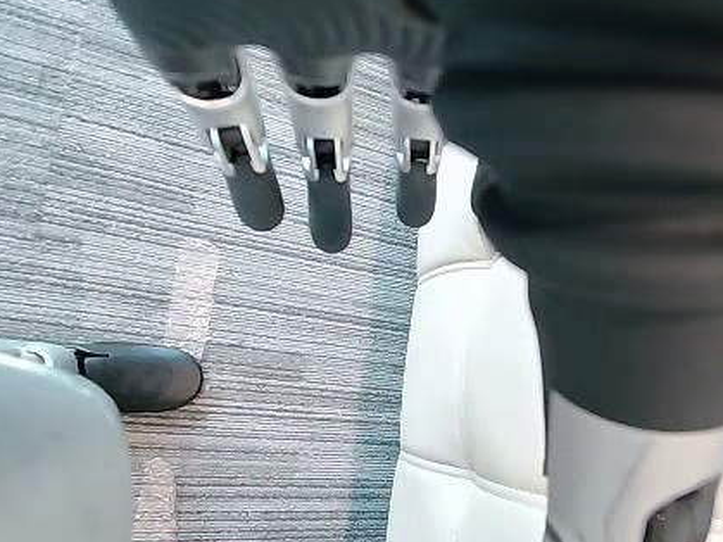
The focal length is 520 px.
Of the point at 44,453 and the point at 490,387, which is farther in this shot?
the point at 490,387

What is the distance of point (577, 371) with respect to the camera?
0.066 meters

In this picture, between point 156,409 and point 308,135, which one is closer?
point 308,135

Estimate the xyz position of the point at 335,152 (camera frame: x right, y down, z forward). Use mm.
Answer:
(-7, -35, 163)

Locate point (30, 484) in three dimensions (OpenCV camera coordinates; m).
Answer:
(-0.127, 0.083, 0.210)

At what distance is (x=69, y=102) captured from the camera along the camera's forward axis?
59.4 centimetres

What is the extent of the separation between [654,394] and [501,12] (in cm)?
4.7

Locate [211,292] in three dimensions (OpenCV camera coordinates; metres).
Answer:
(-0.162, 0.025, 0.592)

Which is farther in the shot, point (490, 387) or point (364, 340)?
point (364, 340)

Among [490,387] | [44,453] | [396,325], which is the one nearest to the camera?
[44,453]

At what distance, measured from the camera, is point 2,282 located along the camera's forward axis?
0.538 meters

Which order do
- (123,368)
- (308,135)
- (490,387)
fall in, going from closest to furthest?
(308,135)
(490,387)
(123,368)

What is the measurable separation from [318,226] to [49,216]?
0.472 meters

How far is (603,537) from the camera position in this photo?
0.073 m

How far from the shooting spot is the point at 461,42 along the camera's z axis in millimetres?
62

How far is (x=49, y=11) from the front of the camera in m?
0.610

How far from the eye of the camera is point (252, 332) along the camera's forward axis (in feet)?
1.953

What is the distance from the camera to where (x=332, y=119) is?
0.152m

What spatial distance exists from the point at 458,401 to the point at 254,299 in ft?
0.866

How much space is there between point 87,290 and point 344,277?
0.264 metres

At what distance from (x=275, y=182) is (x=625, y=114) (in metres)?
0.131

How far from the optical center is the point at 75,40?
0.610m

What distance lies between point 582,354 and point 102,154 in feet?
2.018
